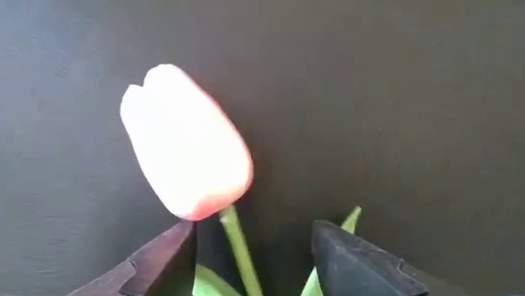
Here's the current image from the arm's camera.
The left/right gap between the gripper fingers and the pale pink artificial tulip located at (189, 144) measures 22 mm to the left.
